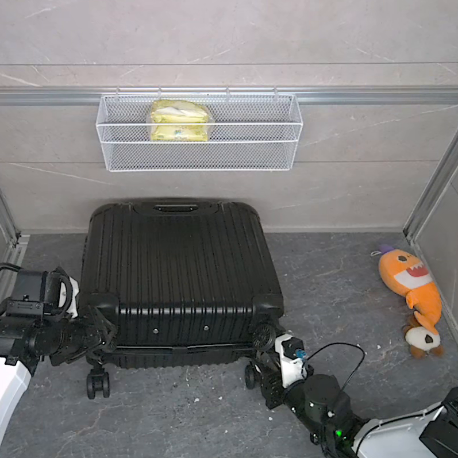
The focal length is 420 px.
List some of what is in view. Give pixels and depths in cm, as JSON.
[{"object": "black hard-shell suitcase", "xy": [176, 292], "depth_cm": 78.6}, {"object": "white wire mesh basket", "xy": [159, 131], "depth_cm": 88.2}, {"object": "orange shark plush toy", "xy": [405, 274], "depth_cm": 103.3}, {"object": "yellow packet in basket", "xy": [172, 119], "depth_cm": 89.5}]
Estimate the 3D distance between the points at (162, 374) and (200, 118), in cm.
57.3
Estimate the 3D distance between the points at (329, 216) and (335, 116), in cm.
32.8
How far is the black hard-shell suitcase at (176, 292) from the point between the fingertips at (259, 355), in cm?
23.3
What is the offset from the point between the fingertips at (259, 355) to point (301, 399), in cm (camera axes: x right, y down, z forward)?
5.7, 5.4, -12.1
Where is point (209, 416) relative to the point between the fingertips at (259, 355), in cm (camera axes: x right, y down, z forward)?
-10.3, 13.3, 1.7
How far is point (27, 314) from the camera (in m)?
0.563
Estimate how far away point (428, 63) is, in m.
0.897
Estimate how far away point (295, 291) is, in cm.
110.1
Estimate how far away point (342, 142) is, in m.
1.044
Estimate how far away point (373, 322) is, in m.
1.043
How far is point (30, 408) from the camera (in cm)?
90.2
